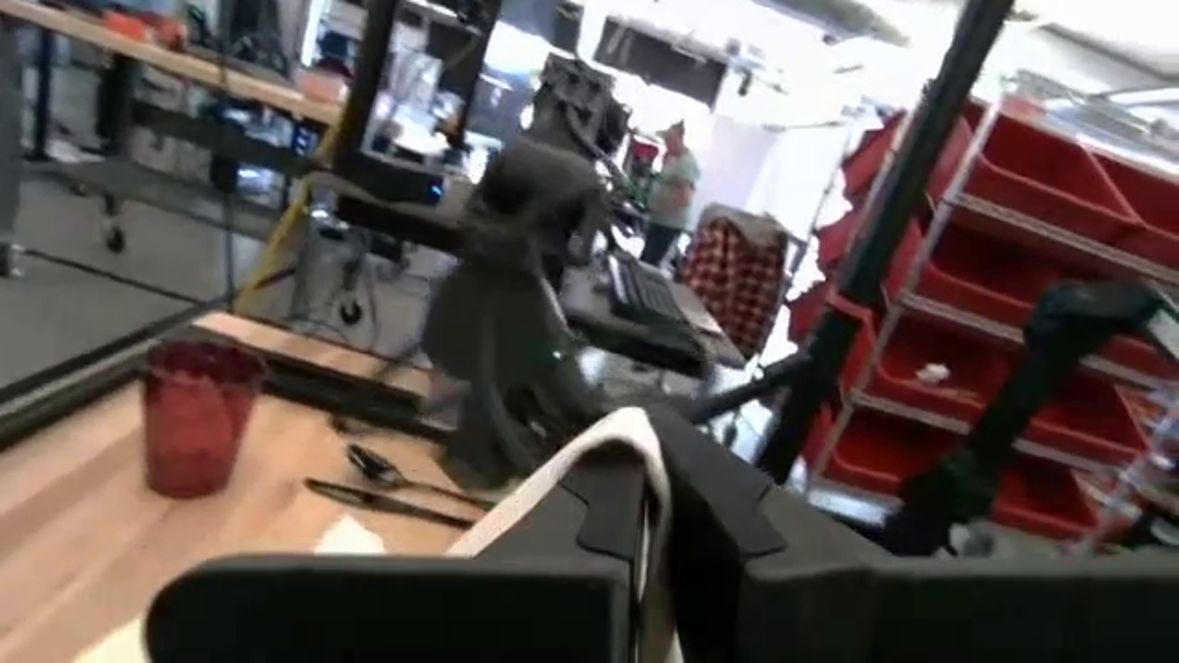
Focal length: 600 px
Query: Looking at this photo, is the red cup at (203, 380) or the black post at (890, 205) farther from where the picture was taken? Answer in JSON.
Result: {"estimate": "black post"}
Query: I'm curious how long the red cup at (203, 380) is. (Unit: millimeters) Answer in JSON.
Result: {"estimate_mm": 132}
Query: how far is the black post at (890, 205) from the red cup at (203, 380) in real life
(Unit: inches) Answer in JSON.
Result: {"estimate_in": 28.3}
